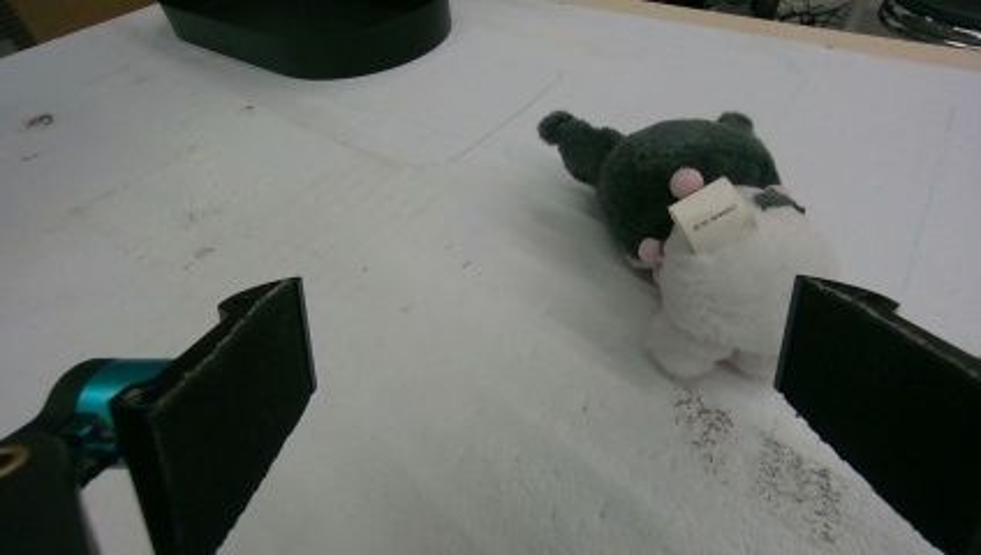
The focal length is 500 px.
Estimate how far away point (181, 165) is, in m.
0.293
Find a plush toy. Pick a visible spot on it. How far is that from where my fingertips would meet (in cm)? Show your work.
Where the fingertips would meet: pixel (529, 315), depth ≈ 11.2 cm
Plush toy: pixel (727, 287), depth ≈ 13.7 cm
Forward = object depth − fingertip depth = 13.7 − 11.2 = 2.5 cm
Right of the fingertips ≈ 5.6 cm
Down from the fingertips ≈ -0.6 cm
Total distance = √(forward² + right² + down²) = √(2.5² + 5.6² + (-0.6)²) = 6.2 cm
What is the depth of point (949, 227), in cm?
20.3
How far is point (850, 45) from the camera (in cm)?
32.3
